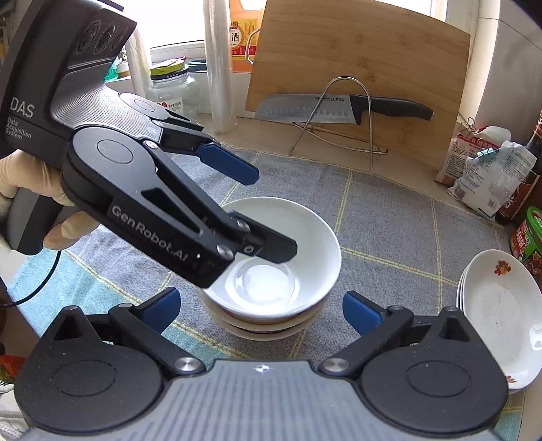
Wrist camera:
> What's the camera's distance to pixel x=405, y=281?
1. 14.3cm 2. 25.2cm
2.
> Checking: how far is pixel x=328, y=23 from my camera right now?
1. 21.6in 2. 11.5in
2.
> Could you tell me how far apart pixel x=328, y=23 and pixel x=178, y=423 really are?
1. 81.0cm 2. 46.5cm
2.
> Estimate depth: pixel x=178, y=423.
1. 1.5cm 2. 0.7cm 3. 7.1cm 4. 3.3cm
4.
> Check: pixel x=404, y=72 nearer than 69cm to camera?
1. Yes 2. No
1.
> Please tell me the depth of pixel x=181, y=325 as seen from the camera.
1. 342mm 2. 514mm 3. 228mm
3.
